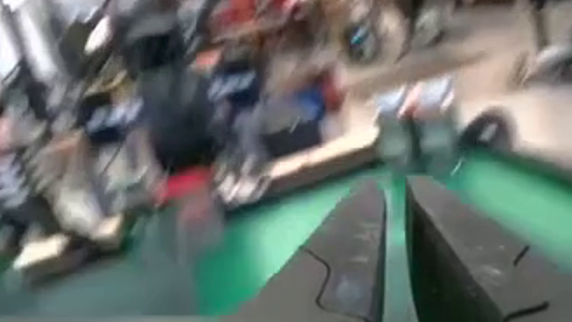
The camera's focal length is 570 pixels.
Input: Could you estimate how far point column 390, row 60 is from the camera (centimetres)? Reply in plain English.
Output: Point column 390, row 60 sits 427.9 cm from the camera.
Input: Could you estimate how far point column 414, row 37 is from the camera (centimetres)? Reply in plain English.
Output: Point column 414, row 37 sits 423.1 cm from the camera.
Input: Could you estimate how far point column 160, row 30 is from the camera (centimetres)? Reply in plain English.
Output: Point column 160, row 30 sits 58.7 cm from the camera.
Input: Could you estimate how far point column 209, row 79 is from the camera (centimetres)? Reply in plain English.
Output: Point column 209, row 79 sits 60.9 cm from the camera.
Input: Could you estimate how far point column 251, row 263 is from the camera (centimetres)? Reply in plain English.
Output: Point column 251, row 263 sits 60.8 cm from the camera.
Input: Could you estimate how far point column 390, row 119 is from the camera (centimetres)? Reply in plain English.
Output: Point column 390, row 119 sits 71.5 cm from the camera.
